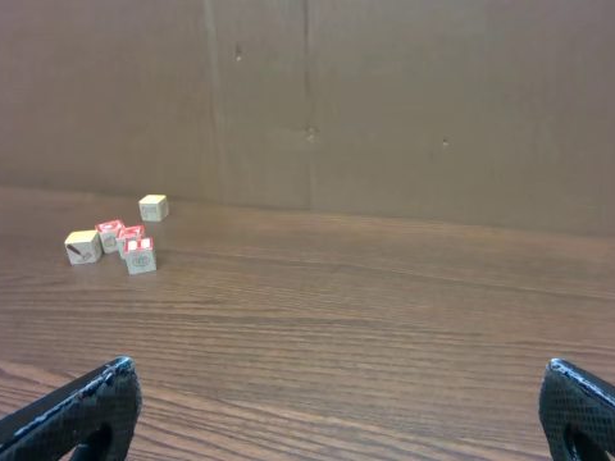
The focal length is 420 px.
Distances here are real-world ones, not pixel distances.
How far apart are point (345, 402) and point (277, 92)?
0.43 meters

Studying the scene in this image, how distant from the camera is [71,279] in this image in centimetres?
49.2

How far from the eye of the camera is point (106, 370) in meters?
0.09

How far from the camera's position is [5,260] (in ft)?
1.77

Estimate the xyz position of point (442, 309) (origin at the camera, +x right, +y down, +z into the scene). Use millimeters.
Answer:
(137, 80, 412)

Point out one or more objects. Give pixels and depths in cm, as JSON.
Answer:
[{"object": "cardboard wall", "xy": [443, 115], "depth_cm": 54.1}]

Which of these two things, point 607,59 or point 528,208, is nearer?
point 607,59

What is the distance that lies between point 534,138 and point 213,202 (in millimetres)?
490

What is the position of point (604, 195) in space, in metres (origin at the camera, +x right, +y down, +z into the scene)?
(0.396, -0.047, 0.523)

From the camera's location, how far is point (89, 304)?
1.461 feet

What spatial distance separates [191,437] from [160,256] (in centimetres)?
28.5

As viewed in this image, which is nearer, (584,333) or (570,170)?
(584,333)

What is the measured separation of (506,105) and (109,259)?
0.54 m

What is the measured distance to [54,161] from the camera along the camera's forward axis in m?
0.76

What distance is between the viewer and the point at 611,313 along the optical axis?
1.290ft

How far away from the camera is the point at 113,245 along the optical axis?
0.54 m

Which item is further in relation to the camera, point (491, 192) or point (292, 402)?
point (491, 192)

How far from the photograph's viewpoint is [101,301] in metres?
0.45
